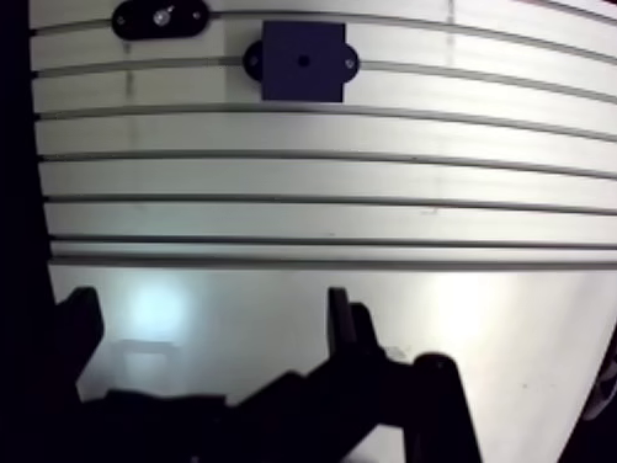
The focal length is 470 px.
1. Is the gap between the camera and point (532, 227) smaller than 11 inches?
No.
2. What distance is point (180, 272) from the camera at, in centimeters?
About 53.5 centimeters.
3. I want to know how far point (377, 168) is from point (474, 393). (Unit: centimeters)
About 36.2 centimeters, straight-line.
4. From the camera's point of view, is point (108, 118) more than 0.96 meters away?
No.
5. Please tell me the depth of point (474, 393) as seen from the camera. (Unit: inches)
Maybe 24.6 inches.
